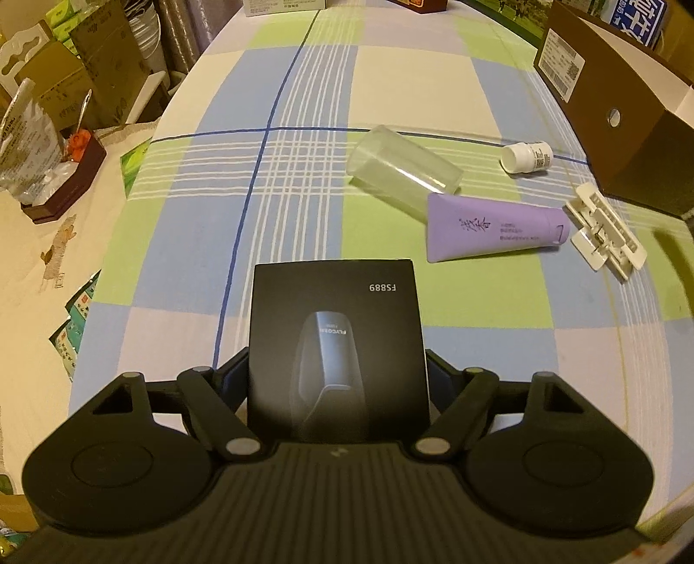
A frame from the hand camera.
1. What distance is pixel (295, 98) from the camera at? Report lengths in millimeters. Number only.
284
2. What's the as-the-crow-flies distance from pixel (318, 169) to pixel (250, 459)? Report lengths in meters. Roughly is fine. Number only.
0.22
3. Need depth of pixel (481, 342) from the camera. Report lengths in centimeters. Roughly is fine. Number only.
18
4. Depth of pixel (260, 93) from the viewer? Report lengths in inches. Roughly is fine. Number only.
11
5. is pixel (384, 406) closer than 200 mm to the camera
Yes
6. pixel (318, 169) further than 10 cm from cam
Yes
